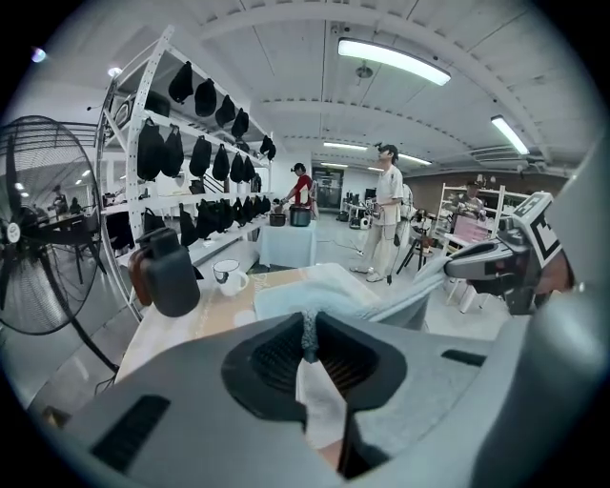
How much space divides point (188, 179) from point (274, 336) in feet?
15.946

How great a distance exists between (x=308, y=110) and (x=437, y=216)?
465.3 cm

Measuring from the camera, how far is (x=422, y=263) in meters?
2.146

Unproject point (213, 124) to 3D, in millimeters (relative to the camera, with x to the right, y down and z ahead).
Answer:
(-1097, -1375, 1238)

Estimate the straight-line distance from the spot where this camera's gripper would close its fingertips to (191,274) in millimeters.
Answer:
391

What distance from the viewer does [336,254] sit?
268.7cm

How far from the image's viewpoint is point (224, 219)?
104.1 cm

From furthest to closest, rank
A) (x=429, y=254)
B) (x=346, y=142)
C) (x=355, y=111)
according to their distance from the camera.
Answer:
1. (x=346, y=142)
2. (x=355, y=111)
3. (x=429, y=254)

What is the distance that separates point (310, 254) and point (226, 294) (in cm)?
132.2

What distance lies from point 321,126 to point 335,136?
0.764 metres

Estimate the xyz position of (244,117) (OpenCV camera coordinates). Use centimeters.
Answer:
(-56.3, -111.0, 99.8)

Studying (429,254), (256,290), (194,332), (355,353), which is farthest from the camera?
(429,254)

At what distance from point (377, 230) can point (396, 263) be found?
1.090 metres

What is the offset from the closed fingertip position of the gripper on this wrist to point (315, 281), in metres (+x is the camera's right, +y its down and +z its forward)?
(0.020, 0.092, 0.389)

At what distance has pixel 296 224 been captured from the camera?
1.746 meters

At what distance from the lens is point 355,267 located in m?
2.199

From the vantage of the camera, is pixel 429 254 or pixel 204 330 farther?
pixel 429 254

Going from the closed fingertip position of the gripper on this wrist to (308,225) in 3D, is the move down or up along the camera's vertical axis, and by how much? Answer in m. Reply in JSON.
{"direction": "up", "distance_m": 0.248}

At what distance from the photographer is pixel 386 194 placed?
153.4cm

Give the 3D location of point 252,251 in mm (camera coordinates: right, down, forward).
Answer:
(-843, 160, 2118)

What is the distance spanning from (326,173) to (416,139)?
321.6 centimetres

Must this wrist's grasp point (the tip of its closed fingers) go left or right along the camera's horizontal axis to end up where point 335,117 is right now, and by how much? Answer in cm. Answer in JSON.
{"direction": "right", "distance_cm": 65.1}

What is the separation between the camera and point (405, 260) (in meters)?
1.909

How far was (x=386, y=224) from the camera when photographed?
1.640 meters

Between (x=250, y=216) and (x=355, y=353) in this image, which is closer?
(x=355, y=353)

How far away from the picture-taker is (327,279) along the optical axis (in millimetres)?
519
